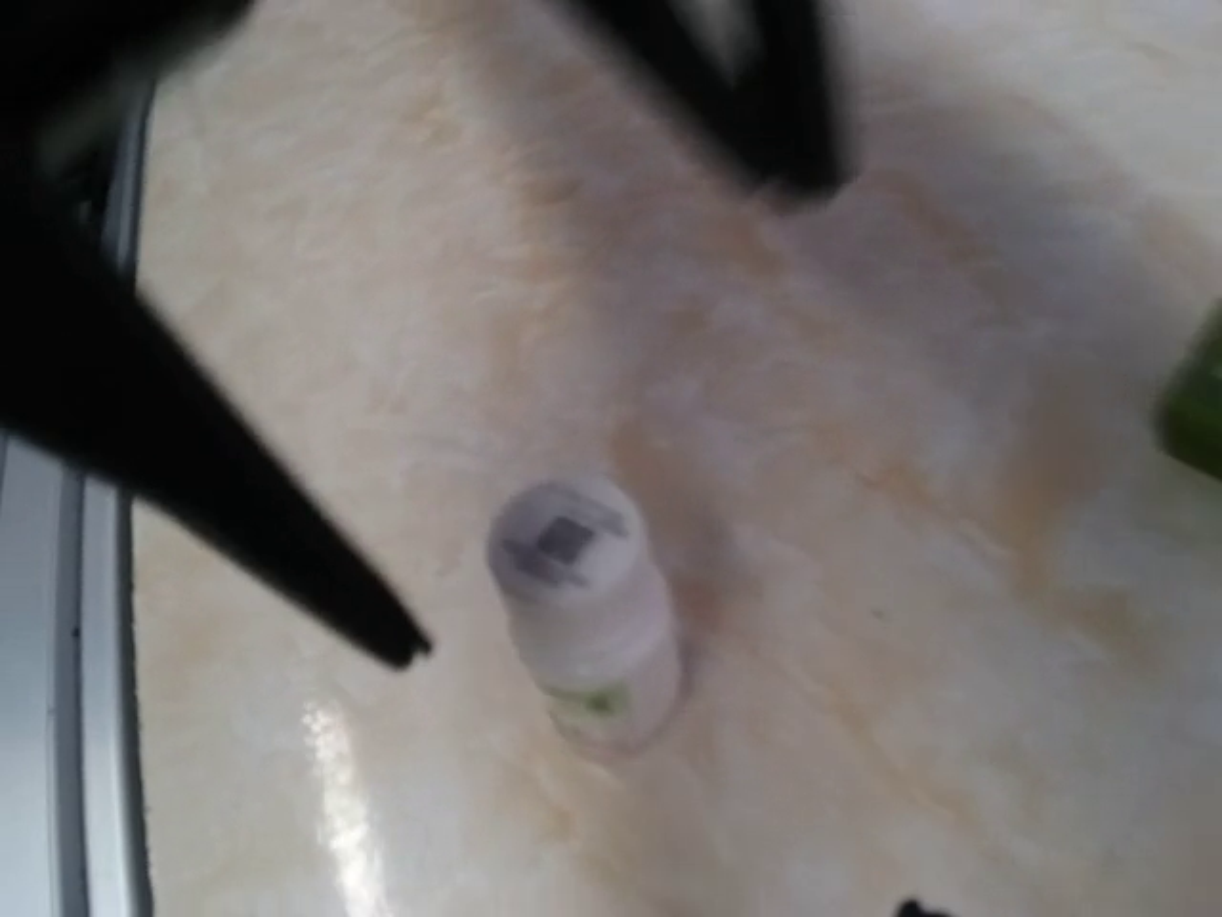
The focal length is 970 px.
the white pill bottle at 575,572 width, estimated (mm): 27
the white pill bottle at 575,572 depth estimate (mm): 148
